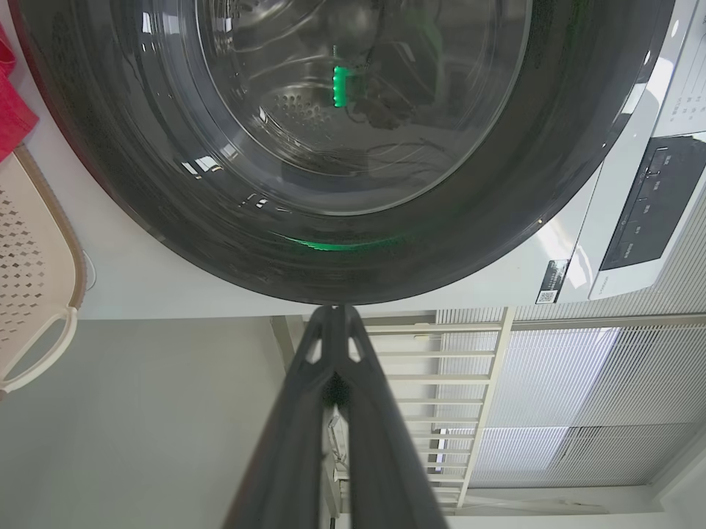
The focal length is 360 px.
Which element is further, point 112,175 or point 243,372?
point 243,372

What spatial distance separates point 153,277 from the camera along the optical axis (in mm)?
419

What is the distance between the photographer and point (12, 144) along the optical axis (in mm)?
299

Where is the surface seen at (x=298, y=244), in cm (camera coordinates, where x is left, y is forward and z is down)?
(5.4, 35.1, -2.0)

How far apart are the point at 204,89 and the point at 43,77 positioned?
0.126 metres

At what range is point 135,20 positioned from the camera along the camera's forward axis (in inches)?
9.85

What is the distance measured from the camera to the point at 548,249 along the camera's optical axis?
39.2 cm

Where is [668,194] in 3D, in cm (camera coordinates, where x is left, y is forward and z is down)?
(-31.7, 36.2, -7.1)

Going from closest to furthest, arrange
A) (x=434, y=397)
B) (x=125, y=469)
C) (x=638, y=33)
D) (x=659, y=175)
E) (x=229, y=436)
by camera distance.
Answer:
(x=638, y=33)
(x=659, y=175)
(x=125, y=469)
(x=229, y=436)
(x=434, y=397)

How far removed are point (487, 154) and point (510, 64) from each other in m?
0.073

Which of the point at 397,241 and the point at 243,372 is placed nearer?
the point at 397,241

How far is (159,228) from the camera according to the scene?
33.0 cm

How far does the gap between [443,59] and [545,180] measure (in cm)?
13.7

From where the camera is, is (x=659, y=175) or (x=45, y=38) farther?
(x=659, y=175)

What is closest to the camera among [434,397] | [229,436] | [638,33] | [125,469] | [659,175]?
[638,33]

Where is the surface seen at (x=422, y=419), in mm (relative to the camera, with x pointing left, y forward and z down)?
(-325, 1710, 730)

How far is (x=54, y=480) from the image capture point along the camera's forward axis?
47.7cm

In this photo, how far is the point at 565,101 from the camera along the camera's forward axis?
0.911ft

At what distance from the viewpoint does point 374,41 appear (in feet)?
1.027

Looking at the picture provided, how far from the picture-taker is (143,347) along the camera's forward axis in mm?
709

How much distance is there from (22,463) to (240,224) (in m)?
0.453

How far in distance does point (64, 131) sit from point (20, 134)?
0.066 meters

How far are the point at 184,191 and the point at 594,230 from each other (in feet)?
1.350
